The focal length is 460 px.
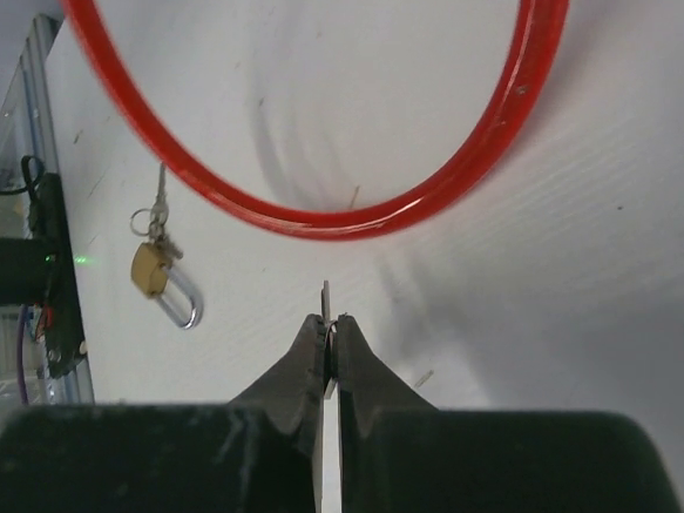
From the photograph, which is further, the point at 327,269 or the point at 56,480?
the point at 327,269

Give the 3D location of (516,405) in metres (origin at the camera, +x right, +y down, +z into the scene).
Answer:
(0.058, 0.049, 0.150)

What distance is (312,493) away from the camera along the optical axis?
0.06 m

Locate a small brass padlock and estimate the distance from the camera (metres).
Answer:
(160, 272), 0.296 metres

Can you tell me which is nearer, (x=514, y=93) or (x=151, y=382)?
(x=514, y=93)

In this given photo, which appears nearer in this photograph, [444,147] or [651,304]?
[651,304]

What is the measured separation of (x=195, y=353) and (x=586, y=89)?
0.24 m

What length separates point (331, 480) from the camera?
199mm

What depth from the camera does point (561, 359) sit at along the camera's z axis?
0.466 feet

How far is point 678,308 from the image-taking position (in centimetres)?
12.4

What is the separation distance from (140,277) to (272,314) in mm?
123

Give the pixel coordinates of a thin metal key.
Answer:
(327,308)

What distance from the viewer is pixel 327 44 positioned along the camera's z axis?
0.21 meters

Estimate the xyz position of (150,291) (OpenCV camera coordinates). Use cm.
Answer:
(-12.6, 2.3, 29.8)

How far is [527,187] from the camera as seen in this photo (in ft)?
0.50

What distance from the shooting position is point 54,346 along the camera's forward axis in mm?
419

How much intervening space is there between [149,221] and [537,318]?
268 millimetres

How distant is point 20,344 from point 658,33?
59.4 centimetres

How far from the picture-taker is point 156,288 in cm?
29.8
